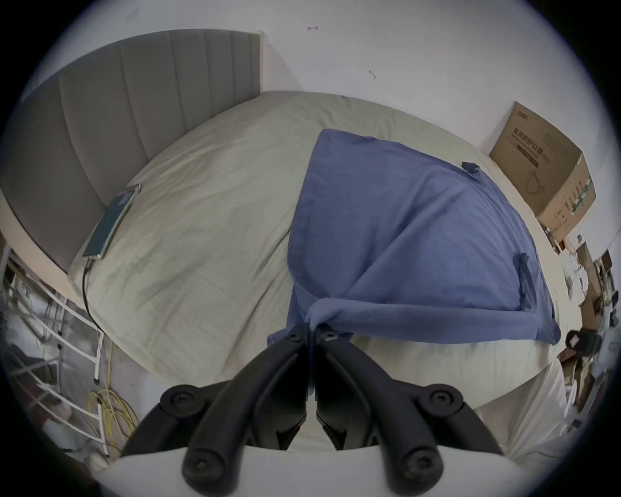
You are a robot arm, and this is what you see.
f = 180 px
Compare the depth of the point at (366, 381) and the point at (375, 93). Which is farther? The point at (375, 93)
please estimate depth for the point at (427, 250) 7.8 in
How far is the point at (348, 145) away from the point at (211, 189)? 11.0 in
